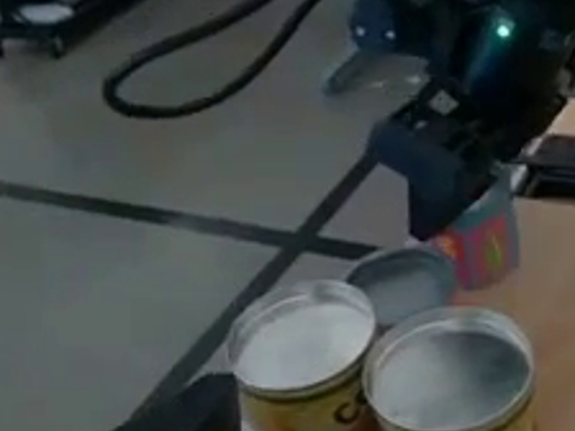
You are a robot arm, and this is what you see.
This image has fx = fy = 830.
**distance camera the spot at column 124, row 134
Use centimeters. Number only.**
316.7

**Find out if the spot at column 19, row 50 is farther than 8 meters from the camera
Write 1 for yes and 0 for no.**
0

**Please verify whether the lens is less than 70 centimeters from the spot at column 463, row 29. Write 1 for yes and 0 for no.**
1

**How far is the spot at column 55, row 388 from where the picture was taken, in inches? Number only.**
82.7

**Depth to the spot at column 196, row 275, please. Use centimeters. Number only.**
234.0

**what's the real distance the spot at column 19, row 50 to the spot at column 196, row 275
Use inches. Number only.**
90.6

